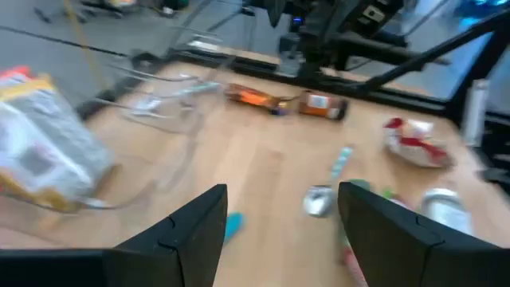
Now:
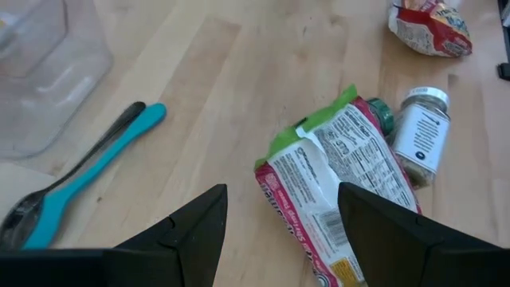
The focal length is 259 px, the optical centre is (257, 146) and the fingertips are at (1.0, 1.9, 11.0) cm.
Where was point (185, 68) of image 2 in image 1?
[249, 184]
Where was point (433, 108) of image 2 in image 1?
[450, 202]
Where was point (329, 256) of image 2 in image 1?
out of view
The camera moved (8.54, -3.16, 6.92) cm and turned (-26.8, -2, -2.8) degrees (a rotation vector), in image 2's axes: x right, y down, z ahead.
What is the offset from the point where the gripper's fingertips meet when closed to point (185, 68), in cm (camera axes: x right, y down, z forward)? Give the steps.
Same point in image 1: (249, 184)
Lens distortion: small
With the camera's turn undone = (249, 184) rotated by (26.8, 2, 2.8) degrees = (259, 59)
Disparity in x = 259 - 185 = 74 px
Pixels from centre = 259 - 257 = 2 px
Depth = (focal length * move right - pixels from centre * move ahead) / disparity = (259 * 8.54 - 2 * 6.92) / 74 = (2211.86 - 13.84) / 74 = 2198.02 / 74 = 29.7 cm
Right of the camera = (x - centre x) * depth / focal length = (185 - 257) * 29.7 / 259 = -8.3 cm
Down from the camera = (y - centre y) * depth / focal length = (68 - 146) * 29.7 / 259 = -8.9 cm
Offset = (right, down, depth) - fingertips = (-8.3, -8.9, 29.7) - (1.0, 1.9, 11.0) = (-9.3, -10.8, 18.7) cm
Would closing now pinch that exact spot? no
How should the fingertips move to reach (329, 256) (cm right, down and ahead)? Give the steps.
Same point in image 1: out of view, so can't triangulate
Depth by eye: about 18.8 cm
Right of the camera = (x - centre x) * depth / focal length = (329 - 257) * 18.8 / 259 = 5.2 cm
Down from the camera = (y - centre y) * depth / focal length = (256 - 146) * 18.8 / 259 = 8.0 cm
Offset = (right, down, depth) - fingertips = (5.2, 8.0, 18.8) - (1.0, 1.9, 11.0) = (4.2, 6.1, 7.8) cm
Would closing now pinch that exact spot? no
